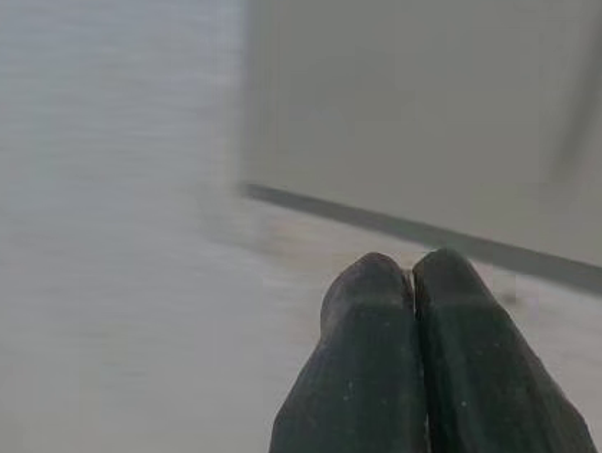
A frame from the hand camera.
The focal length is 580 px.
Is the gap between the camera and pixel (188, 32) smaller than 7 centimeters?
no
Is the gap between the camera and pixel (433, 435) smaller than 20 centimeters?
yes
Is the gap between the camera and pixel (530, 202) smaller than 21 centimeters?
yes
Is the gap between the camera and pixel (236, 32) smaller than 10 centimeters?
no
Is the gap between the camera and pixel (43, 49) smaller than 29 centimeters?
yes
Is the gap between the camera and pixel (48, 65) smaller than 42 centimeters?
yes
